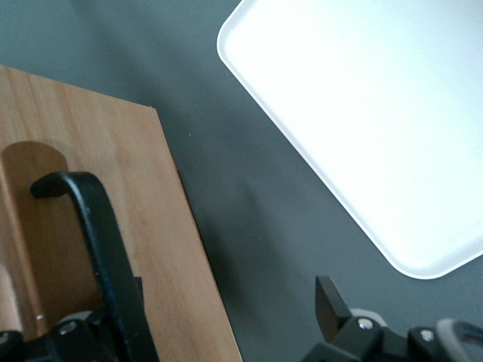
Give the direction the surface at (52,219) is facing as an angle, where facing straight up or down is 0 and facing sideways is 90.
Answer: around 89 degrees
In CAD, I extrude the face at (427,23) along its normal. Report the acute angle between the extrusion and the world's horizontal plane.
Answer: around 90 degrees
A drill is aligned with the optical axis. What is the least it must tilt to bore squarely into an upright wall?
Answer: around 64 degrees
